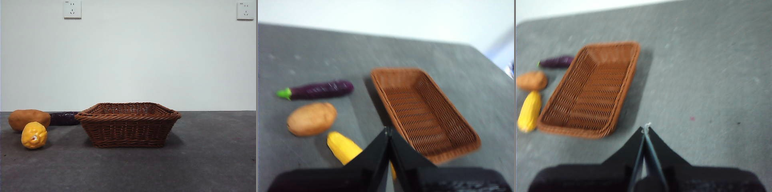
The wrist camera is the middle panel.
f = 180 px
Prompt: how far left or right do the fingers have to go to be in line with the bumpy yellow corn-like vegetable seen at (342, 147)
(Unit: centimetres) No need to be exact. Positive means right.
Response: -8

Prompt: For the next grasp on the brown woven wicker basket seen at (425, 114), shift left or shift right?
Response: right

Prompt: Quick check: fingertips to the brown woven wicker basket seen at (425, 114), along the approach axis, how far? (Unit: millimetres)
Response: 359

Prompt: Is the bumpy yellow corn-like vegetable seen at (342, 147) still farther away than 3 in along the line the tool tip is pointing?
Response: Yes.

